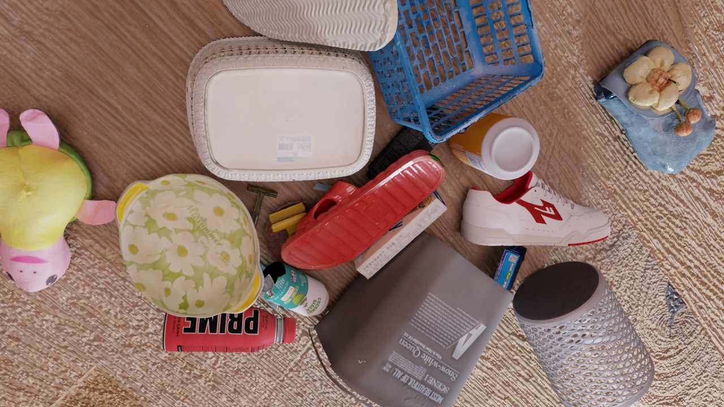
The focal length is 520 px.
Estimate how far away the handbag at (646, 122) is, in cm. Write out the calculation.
Edge pixels: (626, 59), (696, 155)
Real size ≈ 17.6 cm
Apparent size = sqrt((696 - 626)^2 + (155 - 59)^2) = 119 px
Depth = focal length * real size / apparent size = 520 * 17.6 / 119 = 76.9 cm
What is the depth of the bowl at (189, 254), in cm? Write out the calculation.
Edge pixels: (119, 245), (259, 245)
Real size ≈ 18.4 cm
Apparent size = 259 - 119 = 140 px
Depth = focal length * real size / apparent size = 520 * 18.4 / 140 = 68.3 cm
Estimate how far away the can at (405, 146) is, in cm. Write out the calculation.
Edge pixels: (366, 176), (437, 143)
Real size ≈ 11.1 cm
Apparent size = sqrt((437 - 366)^2 + (176 - 143)^2) = 78 px
Depth = focal length * real size / apparent size = 520 * 11.1 / 78 = 74.0 cm
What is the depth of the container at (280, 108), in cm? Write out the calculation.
Edge pixels: (186, 108), (375, 108)
Real size ≈ 23.5 cm
Apparent size = 375 - 186 = 189 px
Depth = focal length * real size / apparent size = 520 * 23.5 / 189 = 64.7 cm
